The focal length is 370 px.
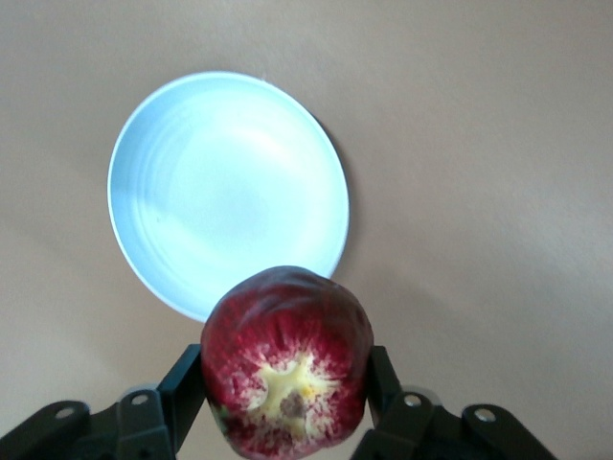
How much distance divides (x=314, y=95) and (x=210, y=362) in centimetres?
21.8

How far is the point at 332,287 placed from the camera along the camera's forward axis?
0.144 m

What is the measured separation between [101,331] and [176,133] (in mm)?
212

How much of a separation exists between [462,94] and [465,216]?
88mm

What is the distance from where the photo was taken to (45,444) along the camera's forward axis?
9.1 cm

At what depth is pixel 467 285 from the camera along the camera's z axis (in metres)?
0.292

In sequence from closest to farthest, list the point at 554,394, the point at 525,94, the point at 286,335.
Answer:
the point at 286,335 < the point at 525,94 < the point at 554,394

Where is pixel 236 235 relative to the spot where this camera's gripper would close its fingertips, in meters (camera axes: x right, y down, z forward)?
(-0.051, -0.061, 0.146)

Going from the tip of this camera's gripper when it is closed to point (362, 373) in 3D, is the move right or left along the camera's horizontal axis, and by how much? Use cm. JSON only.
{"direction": "right", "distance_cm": 2.8}

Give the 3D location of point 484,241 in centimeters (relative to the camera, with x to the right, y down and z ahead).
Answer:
(13.4, 0.6, 28.3)

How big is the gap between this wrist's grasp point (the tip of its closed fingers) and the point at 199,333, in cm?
20.3

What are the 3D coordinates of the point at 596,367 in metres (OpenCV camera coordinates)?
(0.225, 0.104, 0.288)

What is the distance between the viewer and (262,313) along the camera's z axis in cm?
12.4

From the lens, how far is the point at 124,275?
34.4 cm

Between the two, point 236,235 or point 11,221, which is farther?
point 11,221

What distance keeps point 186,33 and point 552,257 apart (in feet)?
1.078

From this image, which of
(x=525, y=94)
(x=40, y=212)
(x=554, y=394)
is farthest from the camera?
(x=40, y=212)

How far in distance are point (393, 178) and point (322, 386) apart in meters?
0.199

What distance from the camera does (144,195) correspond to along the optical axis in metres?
0.312

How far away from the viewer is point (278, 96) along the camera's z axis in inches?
10.49

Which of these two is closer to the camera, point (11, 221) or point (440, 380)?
point (440, 380)

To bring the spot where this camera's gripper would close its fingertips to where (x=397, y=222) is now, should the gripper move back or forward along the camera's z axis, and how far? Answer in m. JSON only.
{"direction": "forward", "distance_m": 0.126}

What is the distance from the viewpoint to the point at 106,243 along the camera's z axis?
340mm

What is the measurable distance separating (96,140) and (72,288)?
14.7cm

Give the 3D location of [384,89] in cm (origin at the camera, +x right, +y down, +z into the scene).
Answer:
(5.5, -10.6, 27.1)

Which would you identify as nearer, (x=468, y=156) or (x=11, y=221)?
(x=468, y=156)

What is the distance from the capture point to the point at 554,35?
24.6 cm
